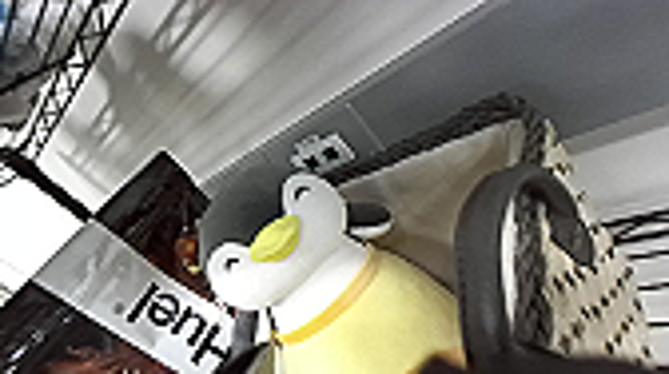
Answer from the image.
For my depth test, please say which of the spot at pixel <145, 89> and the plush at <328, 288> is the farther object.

The spot at pixel <145, 89>.

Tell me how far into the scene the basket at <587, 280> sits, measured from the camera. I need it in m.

Approx. 0.193 metres.

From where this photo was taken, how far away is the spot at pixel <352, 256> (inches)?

Approx. 9.6 inches.

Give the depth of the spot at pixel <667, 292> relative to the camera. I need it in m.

Approx. 0.385 metres.

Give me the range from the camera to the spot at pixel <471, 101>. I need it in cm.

Approx. 29.9 centimetres.

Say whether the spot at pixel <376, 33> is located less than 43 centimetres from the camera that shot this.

Yes.

